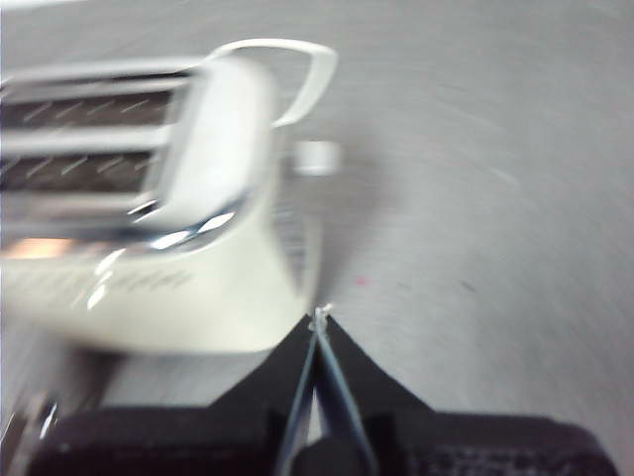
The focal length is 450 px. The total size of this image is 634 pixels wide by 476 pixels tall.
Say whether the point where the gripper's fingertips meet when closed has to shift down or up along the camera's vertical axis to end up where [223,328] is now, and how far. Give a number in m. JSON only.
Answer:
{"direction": "down", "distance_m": 0.037}

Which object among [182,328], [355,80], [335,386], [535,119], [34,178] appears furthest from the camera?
[355,80]

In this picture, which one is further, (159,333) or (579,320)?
(579,320)

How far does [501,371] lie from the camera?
333mm

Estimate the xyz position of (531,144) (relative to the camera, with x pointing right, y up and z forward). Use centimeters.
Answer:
(20.2, 9.0, 43.9)

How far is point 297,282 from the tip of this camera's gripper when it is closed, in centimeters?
19.2

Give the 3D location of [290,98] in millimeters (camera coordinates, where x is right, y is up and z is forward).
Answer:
(-40, 163, 529)

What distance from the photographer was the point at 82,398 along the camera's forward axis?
14.45 inches

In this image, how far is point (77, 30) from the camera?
26.87 inches

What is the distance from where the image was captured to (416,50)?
1.773 feet

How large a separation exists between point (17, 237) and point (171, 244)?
0.084 meters

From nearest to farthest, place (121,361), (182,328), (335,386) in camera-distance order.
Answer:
1. (335,386)
2. (182,328)
3. (121,361)

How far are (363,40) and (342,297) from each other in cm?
35.5

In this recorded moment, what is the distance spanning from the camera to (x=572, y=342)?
33.6cm

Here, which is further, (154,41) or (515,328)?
(154,41)

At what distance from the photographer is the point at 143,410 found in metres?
0.057

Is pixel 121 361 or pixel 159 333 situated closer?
pixel 159 333

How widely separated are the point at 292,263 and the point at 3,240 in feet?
0.543

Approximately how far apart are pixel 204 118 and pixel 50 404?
0.279 meters

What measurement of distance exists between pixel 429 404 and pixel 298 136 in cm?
30.5

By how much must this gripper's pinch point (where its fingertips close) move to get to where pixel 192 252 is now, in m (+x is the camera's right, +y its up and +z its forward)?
(-0.066, 0.018, 0.091)

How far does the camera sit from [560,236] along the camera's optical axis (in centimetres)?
38.3

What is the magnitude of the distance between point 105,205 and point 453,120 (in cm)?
36.1

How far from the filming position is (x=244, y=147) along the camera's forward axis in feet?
0.805

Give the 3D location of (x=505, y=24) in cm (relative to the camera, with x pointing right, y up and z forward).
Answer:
(21.7, 25.5, 54.0)

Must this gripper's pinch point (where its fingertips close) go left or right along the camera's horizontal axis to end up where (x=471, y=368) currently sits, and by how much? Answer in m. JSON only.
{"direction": "right", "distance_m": 0.110}

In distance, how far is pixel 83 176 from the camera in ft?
0.821
